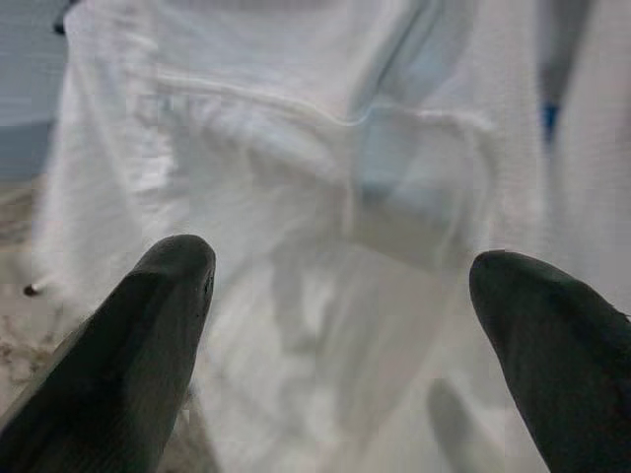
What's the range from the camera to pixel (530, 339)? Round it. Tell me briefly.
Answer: Pixel (530, 339) is at a depth of 8 cm.
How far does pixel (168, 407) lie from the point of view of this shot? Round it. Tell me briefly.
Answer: Measured from the camera, pixel (168, 407) is 8 cm away.
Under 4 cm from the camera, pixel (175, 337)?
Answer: No.
